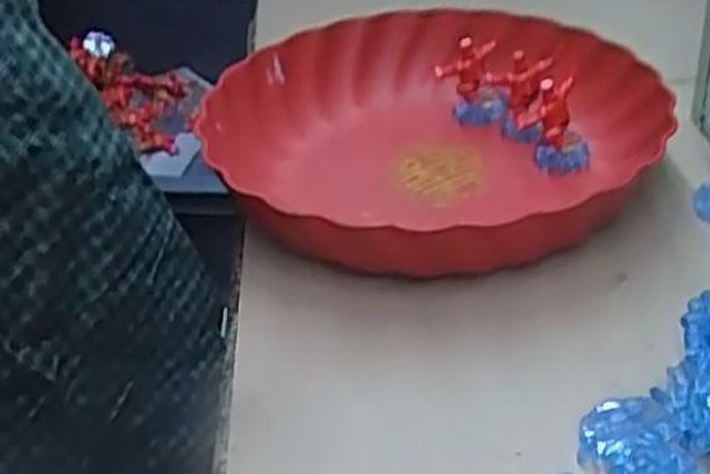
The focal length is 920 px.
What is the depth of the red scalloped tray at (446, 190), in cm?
50.1
